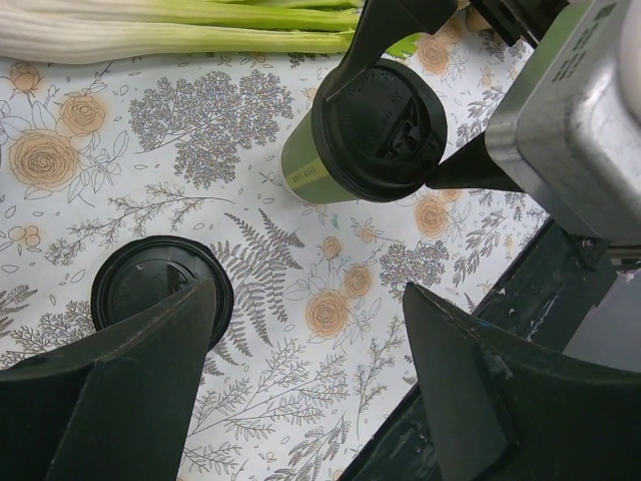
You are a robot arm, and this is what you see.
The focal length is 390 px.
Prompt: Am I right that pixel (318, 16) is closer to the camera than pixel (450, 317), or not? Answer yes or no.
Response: no

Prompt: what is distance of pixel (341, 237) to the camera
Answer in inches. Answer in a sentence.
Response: I'd say 13.7 inches.

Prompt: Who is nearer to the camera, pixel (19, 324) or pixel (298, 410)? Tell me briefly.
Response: pixel (19, 324)

